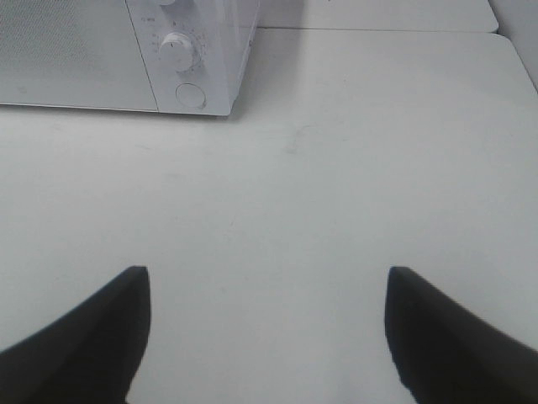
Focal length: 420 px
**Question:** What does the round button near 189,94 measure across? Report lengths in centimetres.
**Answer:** 3.5 cm

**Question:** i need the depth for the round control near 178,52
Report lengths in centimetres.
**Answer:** 44.6 cm

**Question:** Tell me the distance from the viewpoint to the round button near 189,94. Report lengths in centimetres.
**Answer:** 50.8 cm

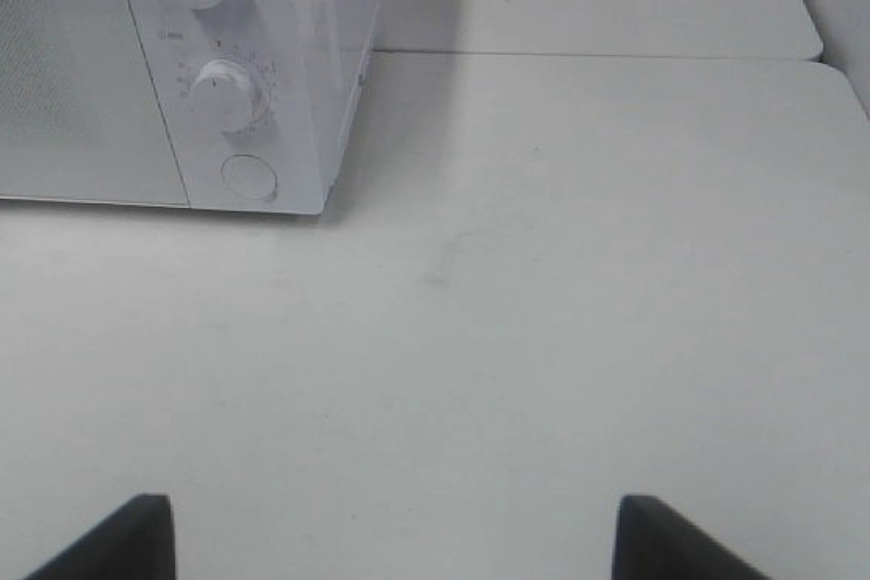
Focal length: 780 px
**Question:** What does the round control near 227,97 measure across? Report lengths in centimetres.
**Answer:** 4.0 cm

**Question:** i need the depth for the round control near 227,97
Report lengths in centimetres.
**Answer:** 44.5 cm

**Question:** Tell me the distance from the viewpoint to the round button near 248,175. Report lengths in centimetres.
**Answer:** 50.7 cm

